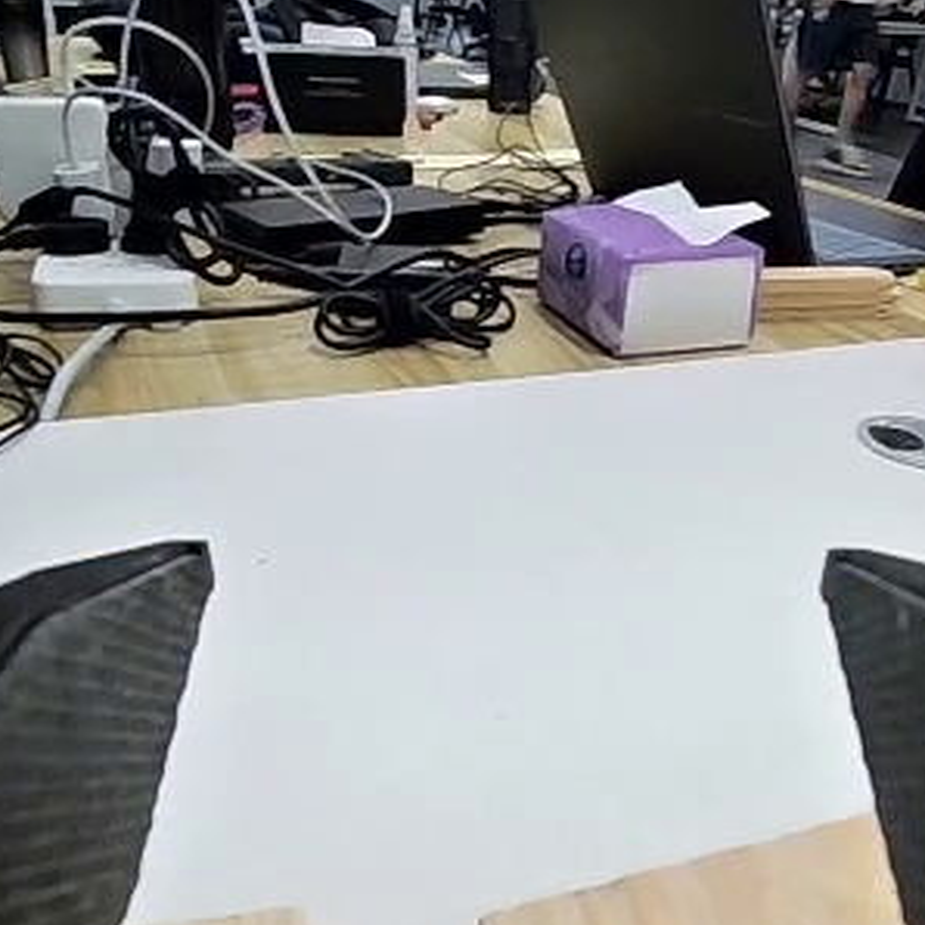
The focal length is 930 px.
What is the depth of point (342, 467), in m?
0.429
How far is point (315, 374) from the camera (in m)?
0.537
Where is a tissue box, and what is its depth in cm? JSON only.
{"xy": [625, 280], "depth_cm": 55.4}
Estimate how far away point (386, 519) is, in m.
0.389
